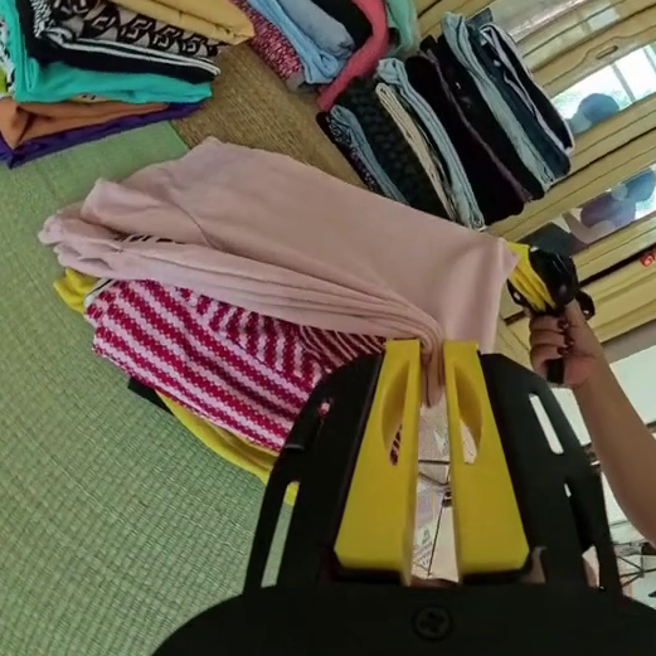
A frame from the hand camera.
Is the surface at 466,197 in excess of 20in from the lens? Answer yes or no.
Yes.
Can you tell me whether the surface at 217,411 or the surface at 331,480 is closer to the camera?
surface at 331,480
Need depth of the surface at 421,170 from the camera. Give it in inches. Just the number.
33.1
